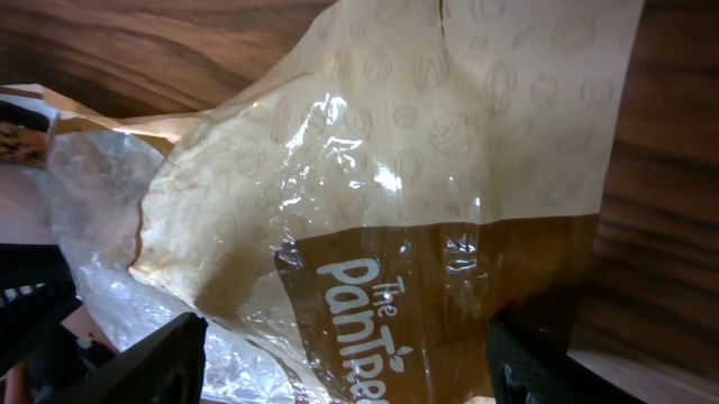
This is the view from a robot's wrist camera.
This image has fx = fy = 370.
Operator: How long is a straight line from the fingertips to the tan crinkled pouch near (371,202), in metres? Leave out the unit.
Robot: 0.038
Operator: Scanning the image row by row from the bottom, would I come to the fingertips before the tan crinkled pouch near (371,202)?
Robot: yes
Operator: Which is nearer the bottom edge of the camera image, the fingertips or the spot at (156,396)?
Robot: the spot at (156,396)
